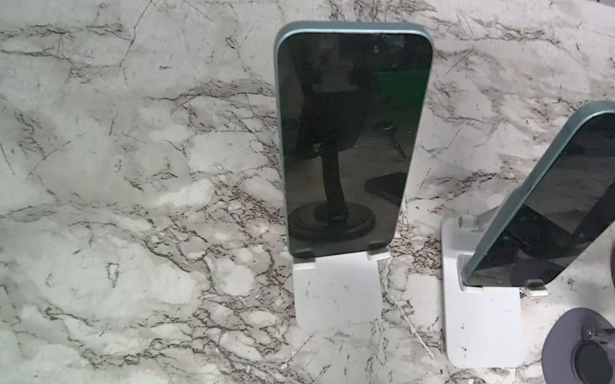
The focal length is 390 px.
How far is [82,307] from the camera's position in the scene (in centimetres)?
29.4

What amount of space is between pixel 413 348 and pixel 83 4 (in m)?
0.373

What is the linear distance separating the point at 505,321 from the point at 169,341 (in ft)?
0.817

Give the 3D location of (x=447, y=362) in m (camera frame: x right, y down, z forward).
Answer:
(0.109, 0.124, 0.289)

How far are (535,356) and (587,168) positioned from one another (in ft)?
0.608

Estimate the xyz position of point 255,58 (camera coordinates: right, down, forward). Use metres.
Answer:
(-0.041, -0.108, 0.352)

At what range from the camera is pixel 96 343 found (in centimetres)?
28.8

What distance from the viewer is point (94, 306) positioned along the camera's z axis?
0.966 ft

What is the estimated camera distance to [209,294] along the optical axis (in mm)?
298

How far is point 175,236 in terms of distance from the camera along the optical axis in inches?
12.16

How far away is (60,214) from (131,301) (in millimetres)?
78

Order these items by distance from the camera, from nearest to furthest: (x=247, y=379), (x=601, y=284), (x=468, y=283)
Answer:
1. (x=468, y=283)
2. (x=247, y=379)
3. (x=601, y=284)

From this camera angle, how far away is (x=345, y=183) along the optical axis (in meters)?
0.217

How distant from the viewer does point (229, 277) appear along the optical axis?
302 millimetres

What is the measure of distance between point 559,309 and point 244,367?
0.256m

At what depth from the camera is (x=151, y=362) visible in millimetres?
286

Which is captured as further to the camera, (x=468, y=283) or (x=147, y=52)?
(x=147, y=52)

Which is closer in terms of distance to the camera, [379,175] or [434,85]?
[379,175]

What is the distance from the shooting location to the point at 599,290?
0.307m

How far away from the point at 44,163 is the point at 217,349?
0.178m

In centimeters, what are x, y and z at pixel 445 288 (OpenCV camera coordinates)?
(11.1, 7.2, 29.7)

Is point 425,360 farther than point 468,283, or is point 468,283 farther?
point 425,360

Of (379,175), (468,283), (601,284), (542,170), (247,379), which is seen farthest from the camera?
(601,284)
